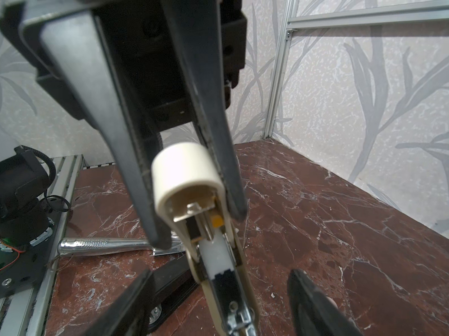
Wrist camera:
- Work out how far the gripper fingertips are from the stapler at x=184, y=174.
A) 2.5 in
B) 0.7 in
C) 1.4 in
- A) 2.5 in
